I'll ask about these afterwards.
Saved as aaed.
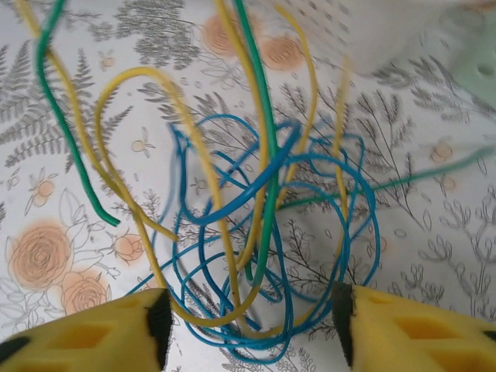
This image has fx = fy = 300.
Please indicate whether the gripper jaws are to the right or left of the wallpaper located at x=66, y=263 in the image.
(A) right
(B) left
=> A
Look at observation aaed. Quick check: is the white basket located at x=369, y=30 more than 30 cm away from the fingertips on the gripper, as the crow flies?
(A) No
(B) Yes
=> A
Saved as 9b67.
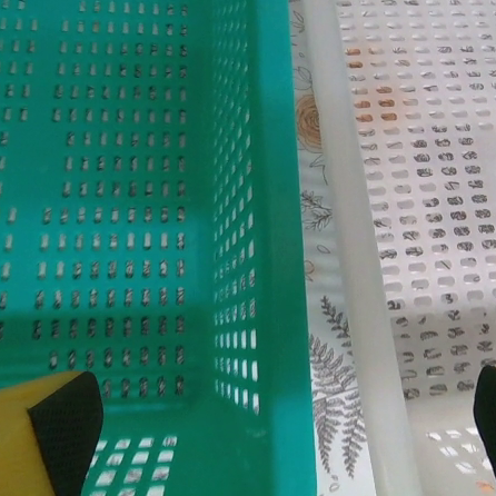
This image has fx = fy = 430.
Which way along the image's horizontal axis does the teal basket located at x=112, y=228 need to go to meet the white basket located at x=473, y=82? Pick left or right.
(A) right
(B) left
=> A
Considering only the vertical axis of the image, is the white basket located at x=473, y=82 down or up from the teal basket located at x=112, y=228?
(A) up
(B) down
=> A
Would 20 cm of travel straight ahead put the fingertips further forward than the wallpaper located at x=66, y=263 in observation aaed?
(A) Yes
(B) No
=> A
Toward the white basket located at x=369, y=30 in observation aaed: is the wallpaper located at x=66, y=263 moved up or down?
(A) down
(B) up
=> B
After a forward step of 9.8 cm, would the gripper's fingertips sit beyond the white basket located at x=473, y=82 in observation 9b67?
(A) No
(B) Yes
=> A
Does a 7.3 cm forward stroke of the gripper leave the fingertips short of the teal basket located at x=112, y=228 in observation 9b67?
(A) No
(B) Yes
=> B
